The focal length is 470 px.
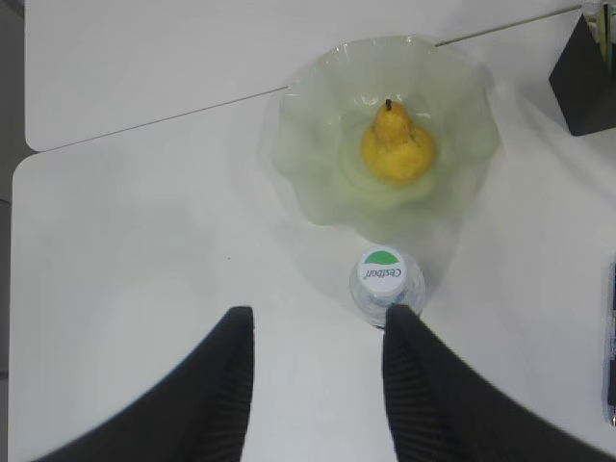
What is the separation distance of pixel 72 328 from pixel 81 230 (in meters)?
0.113

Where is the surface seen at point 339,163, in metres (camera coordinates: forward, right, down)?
(0.518, 0.034, -0.057)

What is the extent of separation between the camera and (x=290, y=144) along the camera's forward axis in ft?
1.610

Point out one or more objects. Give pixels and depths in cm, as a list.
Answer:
- bottle [385, 279]: 30.0 cm

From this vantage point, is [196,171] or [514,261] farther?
[196,171]

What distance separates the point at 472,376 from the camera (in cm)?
8.6

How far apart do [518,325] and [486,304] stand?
32 millimetres

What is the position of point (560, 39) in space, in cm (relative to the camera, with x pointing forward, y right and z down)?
(51.7, 27.3, -19.0)

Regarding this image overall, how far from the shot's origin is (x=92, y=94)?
0.616 meters

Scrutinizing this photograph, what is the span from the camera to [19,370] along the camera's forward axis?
0.525 metres

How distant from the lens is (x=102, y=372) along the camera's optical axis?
50.5 centimetres

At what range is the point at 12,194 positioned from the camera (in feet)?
1.956

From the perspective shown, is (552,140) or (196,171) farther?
(196,171)

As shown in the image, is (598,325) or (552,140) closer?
(598,325)

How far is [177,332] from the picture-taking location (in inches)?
19.74

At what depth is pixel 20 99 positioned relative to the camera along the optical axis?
0.675 meters

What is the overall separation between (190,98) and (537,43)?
0.403 metres

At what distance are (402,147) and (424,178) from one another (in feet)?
0.201
